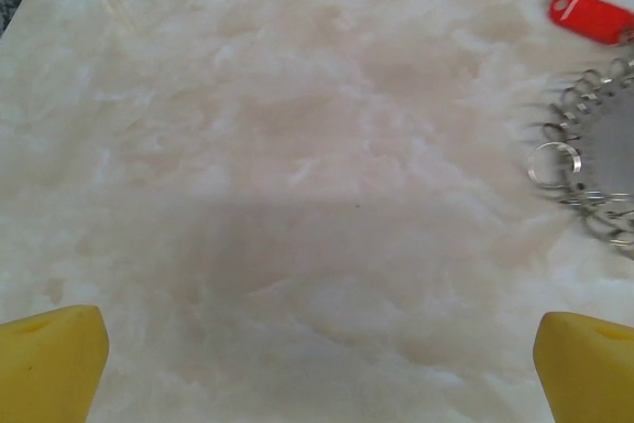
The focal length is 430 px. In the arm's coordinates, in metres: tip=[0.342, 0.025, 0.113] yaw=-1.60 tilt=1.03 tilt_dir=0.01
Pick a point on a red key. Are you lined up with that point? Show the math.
Red key: pixel (590, 15)
Going straight down, the gripper lands at: (333, 387)
Offset right in the picture: about 0.155 m
Offset up in the picture: about 0.196 m
Picture right, in the arm's axes = (cos(yaw), sin(yaw)) = (cos(-1.60), sin(-1.60)) = (-0.029, -1.000)
Picture up, in the arm's axes = (-sin(yaw), cos(yaw)) = (1.000, -0.029)
Move = offset right * picture right + offset up * picture up = 0.155 * (-0.029, -1.000) + 0.196 * (1.000, -0.029) = (0.192, -0.161) m
New position = tip + move = (0.342, 0.025) + (0.192, -0.161) = (0.534, -0.136) m
Length of the move = sqrt(0.192^2 + (-0.161)^2) = 0.251 m
Lined up (within 0.02 m)? 0.251 >= 0.02, so no
